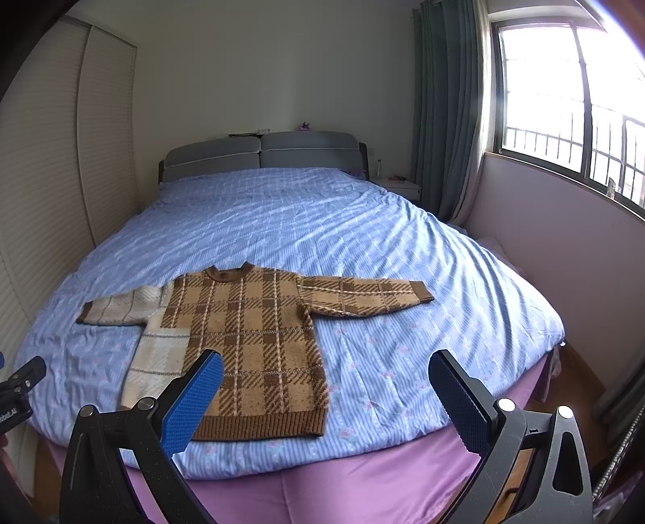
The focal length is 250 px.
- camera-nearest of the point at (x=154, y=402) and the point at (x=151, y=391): The point at (x=154, y=402)
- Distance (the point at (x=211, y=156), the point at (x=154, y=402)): 88.5 inches
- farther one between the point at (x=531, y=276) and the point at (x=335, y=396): The point at (x=531, y=276)
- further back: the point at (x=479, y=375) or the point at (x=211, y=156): The point at (x=211, y=156)
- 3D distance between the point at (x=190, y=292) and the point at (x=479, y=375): 27.1 inches
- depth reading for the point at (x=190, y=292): 22.0 inches
